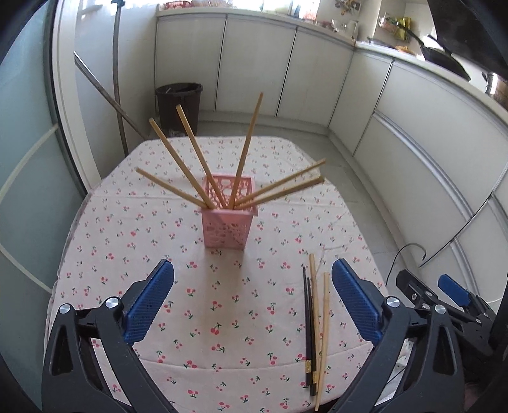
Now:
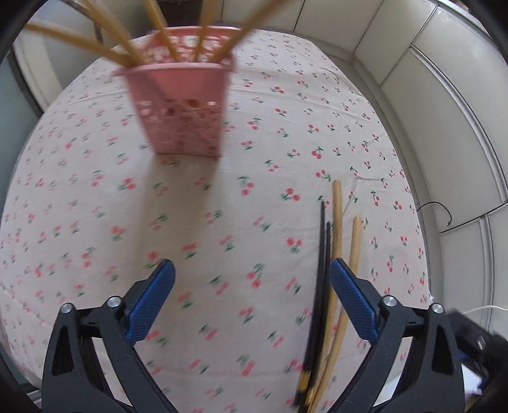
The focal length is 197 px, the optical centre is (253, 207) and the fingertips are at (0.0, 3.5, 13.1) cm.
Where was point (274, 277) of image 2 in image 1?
[281, 308]
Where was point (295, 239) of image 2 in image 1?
[290, 288]
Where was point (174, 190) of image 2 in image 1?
[221, 268]
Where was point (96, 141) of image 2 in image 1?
[158, 234]
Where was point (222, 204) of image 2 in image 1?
[249, 274]
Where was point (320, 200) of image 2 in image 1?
[302, 266]
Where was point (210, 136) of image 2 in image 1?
[240, 239]
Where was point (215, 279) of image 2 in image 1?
[251, 311]
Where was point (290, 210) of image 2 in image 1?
[285, 273]
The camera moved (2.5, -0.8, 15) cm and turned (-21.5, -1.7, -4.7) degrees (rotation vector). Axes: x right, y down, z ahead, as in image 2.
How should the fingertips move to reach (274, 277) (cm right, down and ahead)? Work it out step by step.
In image 1: (281, 308)
Lens distortion: too large to triangulate
Estimated depth: about 14.9 cm
Right of the camera: about 1.6 cm
Down from the camera: about 5.6 cm
From the fingertips = (right, down, depth) - fingertips = (1.6, 5.6, 14.9) - (0.0, 3.5, 13.1) = (1.6, 2.1, 1.8) cm
Between the fingers? no
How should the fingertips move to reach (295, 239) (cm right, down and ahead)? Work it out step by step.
In image 1: (290, 288)
Lens distortion: too large to triangulate
Estimated depth: about 16.3 cm
Right of the camera = (x - centre x) * depth / focal length = (295 - 253) * 16.3 / 197 = 3.5 cm
Down from the camera = (y - centre y) * depth / focal length = (239 - 207) * 16.3 / 197 = 2.6 cm
From the fingertips = (right, down, depth) - fingertips = (3.5, 2.6, 16.3) - (0.0, 3.5, 13.1) = (3.5, -0.9, 3.2) cm
Between the fingers? no
